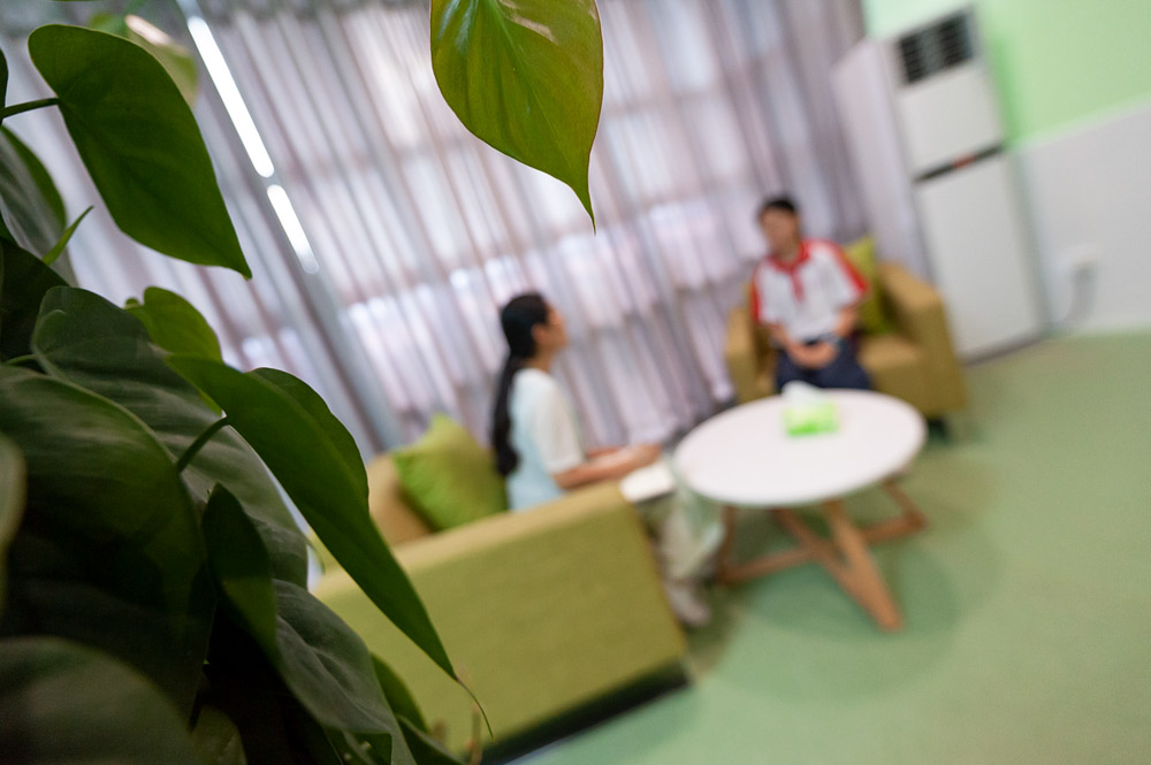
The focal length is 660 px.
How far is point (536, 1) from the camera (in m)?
0.611
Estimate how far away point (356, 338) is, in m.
2.990
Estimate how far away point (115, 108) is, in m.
0.701
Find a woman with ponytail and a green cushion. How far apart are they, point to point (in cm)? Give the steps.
Woman with ponytail: pixel (565, 460), depth ≈ 217.4 cm
Green cushion: pixel (449, 476), depth ≈ 216.8 cm
Gap across the image ≈ 38.3 cm
Depth gap = 217.4 − 216.8 = 0.6 cm
Total distance = √(gap across the image² + depth gap²) = √(38.3² + 0.6²) = 38.3 cm
